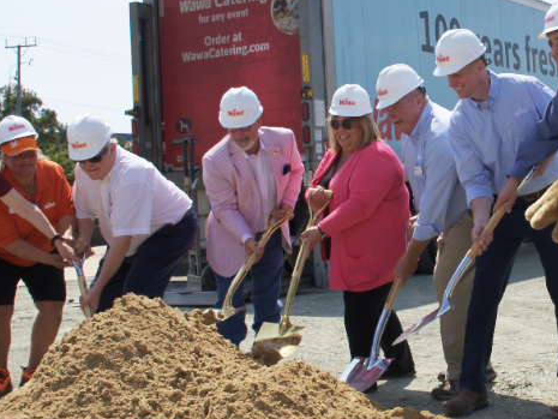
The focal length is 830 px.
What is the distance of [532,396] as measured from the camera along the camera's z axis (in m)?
4.29

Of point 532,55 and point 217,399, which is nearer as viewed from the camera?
point 217,399

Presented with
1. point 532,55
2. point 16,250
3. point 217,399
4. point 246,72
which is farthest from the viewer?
point 532,55

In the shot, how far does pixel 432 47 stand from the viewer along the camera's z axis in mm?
9850

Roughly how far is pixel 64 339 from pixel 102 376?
414 millimetres

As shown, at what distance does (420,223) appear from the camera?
14.2 ft

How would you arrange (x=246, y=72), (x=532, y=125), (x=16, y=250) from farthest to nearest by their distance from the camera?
(x=246, y=72) > (x=16, y=250) > (x=532, y=125)

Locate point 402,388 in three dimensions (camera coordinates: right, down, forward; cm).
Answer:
(70, 101, 473)

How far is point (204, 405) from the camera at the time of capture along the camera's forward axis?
340 centimetres

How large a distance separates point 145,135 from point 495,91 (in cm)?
587

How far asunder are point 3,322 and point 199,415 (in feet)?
7.43

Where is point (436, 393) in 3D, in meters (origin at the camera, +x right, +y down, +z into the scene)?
(0.83, 0.97, 4.40)

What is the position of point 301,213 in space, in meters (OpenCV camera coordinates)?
(0.18, 0.03, 6.55)

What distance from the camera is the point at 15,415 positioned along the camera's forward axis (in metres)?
3.44

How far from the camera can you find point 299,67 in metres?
8.49

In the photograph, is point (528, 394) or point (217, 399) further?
point (528, 394)

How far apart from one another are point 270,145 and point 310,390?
81.0 inches

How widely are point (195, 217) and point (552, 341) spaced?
261 centimetres

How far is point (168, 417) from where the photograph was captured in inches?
133

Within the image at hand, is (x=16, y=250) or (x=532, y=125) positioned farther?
(x=16, y=250)

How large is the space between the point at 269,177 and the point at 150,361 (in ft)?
6.38

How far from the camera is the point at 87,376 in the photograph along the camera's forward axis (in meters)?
3.50

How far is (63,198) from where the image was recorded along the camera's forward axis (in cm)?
530
